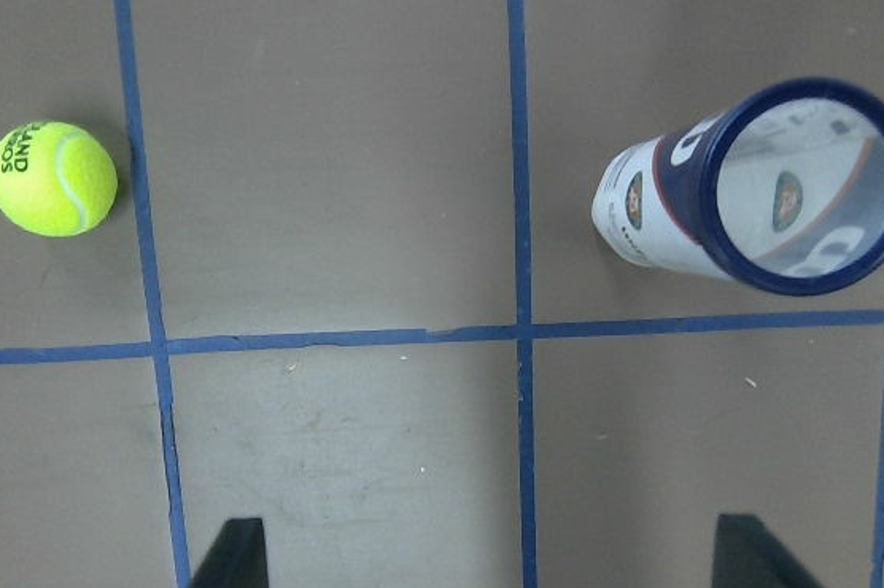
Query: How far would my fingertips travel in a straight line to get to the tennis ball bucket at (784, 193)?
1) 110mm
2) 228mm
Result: 2)
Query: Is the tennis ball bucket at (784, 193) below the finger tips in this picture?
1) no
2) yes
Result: 1)
